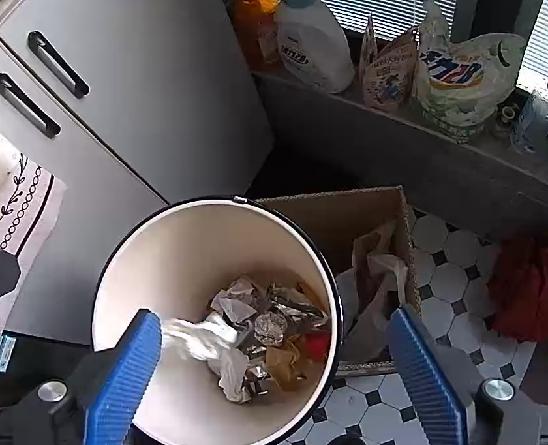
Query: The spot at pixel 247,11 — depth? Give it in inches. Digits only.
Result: 27
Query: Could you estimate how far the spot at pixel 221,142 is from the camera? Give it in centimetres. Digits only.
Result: 84
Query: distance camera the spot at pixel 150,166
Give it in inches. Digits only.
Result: 26
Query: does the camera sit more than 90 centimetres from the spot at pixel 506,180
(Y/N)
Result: N.
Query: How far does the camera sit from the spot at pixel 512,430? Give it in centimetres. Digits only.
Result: 6
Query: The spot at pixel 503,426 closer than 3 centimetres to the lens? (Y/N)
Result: N.
